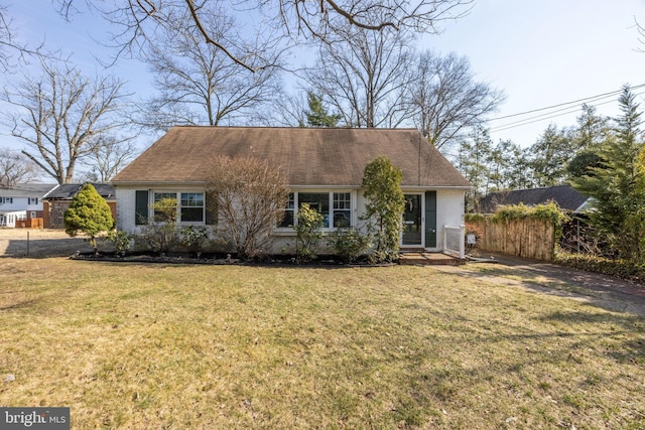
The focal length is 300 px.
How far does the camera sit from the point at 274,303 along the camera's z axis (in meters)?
5.45

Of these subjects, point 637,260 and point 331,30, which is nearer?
point 331,30

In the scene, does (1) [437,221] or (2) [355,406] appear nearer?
(2) [355,406]

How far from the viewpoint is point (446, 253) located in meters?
11.0

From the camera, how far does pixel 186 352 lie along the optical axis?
137 inches

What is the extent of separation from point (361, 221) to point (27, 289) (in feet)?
29.4

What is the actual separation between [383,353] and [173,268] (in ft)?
23.6

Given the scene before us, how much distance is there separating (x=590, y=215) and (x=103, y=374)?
1247 cm

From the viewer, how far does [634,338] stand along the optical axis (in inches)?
166

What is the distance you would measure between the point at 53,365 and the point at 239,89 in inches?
901

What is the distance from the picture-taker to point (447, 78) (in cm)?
2244

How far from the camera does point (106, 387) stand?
280cm

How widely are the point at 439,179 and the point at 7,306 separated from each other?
12.1 metres

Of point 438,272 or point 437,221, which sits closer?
point 438,272

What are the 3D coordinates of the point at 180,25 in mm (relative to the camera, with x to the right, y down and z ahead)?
(-2545, -3406, 5332)

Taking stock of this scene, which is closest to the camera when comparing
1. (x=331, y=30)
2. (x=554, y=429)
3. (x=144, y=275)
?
(x=554, y=429)

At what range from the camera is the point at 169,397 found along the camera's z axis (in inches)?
106

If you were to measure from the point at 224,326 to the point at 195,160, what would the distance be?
31.0 feet

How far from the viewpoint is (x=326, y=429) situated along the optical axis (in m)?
2.37

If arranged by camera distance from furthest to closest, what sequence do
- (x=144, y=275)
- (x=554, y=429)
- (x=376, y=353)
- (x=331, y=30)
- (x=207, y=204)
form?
(x=207, y=204), (x=144, y=275), (x=331, y=30), (x=376, y=353), (x=554, y=429)

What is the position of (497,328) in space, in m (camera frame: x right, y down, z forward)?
(2.62, 1.71, 4.45)

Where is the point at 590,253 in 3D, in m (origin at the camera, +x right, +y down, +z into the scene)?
(8.75, 1.25, 9.70)

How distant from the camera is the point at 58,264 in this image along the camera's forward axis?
8992mm
